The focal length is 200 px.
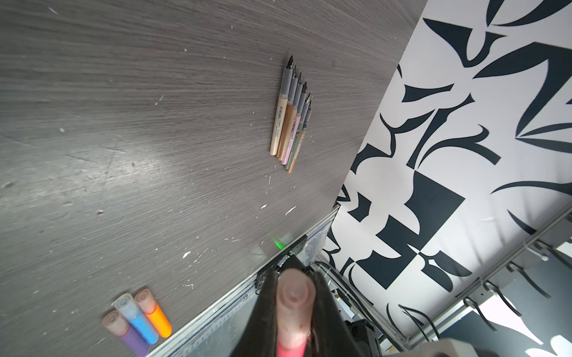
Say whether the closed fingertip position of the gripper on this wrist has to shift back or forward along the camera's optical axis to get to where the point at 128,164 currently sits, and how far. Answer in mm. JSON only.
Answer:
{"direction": "forward", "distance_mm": 69}

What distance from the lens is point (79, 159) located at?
0.456 feet

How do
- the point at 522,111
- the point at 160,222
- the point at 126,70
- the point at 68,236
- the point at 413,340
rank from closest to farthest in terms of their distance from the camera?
the point at 126,70 → the point at 68,236 → the point at 160,222 → the point at 522,111 → the point at 413,340

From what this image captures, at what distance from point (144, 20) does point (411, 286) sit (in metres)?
0.852

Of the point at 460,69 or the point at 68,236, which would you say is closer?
the point at 68,236

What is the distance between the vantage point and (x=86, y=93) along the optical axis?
0.412ft

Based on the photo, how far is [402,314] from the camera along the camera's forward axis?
705 mm

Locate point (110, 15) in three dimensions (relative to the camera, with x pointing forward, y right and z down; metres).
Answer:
(0.117, -0.106, -0.086)

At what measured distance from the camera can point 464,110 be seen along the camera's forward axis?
0.477 meters

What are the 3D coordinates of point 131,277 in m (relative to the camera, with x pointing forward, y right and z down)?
(0.223, -0.178, 0.111)

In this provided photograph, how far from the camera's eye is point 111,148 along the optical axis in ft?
0.491

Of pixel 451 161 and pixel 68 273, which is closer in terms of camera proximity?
pixel 68 273

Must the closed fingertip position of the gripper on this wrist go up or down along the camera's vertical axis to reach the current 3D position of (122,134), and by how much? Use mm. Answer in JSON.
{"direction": "up", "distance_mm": 77}

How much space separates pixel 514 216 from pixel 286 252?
553 millimetres

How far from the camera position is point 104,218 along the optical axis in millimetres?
171

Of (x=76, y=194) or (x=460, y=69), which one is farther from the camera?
(x=460, y=69)

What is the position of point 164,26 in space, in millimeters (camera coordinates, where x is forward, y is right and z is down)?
(137, -87, -93)

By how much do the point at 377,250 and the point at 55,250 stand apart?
0.769 m

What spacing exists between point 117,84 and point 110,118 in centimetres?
2.3

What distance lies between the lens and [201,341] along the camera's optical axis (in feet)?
1.435

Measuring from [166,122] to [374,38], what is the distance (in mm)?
361

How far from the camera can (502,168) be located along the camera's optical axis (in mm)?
455

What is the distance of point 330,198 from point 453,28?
19.71 inches

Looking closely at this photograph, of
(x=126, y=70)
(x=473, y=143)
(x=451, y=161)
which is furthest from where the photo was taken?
(x=451, y=161)

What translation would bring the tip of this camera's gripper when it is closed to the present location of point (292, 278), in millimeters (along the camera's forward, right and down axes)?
(-13, 0, -10)

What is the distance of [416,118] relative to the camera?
0.543 metres

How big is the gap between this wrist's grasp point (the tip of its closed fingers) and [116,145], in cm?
15.9
